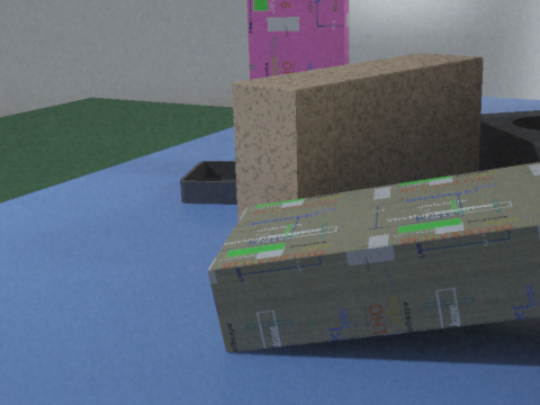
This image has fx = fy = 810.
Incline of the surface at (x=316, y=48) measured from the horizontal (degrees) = 90
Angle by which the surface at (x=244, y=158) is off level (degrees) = 90
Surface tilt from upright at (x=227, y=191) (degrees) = 0
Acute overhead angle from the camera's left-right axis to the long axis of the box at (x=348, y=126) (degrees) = 43
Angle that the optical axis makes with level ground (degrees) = 16
